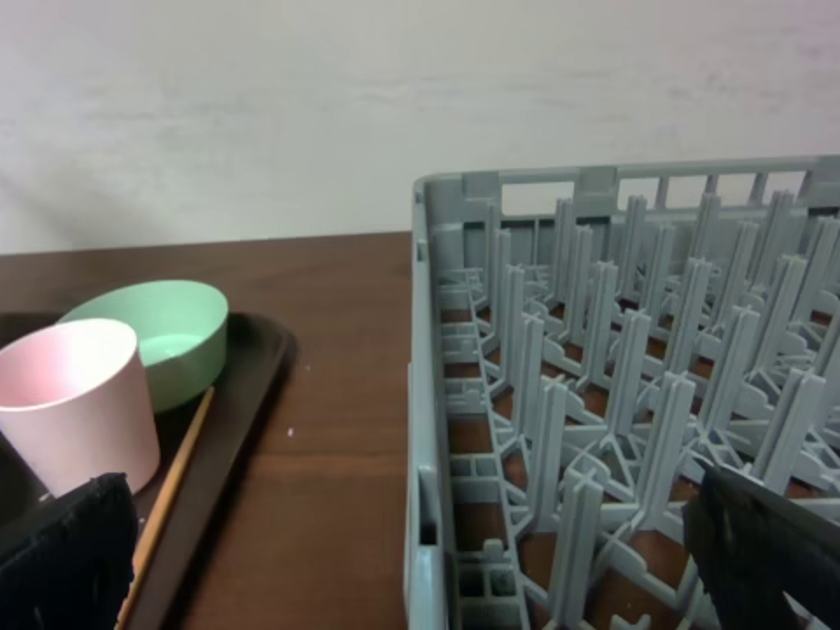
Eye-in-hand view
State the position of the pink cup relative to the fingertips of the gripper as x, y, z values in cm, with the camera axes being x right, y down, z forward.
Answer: [-14.9, 0.4, 15.8]
